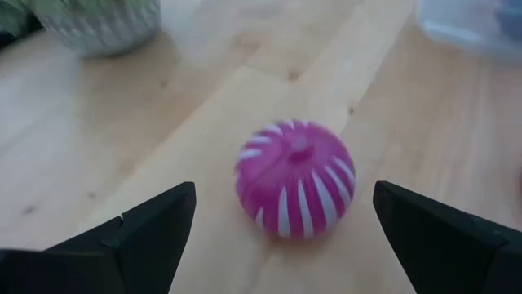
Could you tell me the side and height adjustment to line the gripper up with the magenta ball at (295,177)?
right: 3mm, then up: 9mm
